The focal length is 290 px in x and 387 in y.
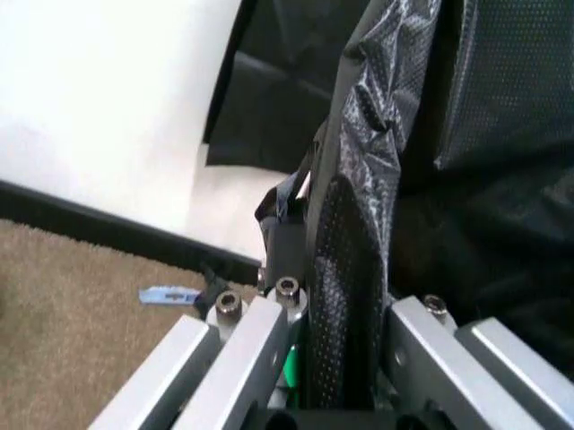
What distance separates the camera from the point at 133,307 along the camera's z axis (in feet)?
1.417

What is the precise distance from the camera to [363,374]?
8.8cm

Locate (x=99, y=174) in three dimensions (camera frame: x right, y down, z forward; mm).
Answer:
(-260, -45, 401)

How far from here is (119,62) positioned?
0.336 metres

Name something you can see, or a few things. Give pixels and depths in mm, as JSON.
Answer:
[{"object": "garbage bag", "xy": [345, 260], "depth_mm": 85}]

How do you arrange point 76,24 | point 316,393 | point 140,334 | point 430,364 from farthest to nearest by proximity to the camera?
point 140,334, point 76,24, point 316,393, point 430,364

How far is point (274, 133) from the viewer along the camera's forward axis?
39.5 centimetres

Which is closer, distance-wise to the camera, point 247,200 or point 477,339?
point 477,339

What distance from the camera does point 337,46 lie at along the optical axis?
0.351 metres

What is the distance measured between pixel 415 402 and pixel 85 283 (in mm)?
465

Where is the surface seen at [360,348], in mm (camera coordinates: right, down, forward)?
(23, 30, 88)

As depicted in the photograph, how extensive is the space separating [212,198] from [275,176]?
0.106 m

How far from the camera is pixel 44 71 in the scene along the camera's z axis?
0.323 m

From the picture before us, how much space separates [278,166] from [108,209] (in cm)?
25.9

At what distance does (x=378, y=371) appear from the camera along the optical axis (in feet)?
0.296

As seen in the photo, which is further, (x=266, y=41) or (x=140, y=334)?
(x=140, y=334)

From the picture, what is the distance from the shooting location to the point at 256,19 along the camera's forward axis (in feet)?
0.992

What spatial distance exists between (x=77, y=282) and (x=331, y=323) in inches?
17.59
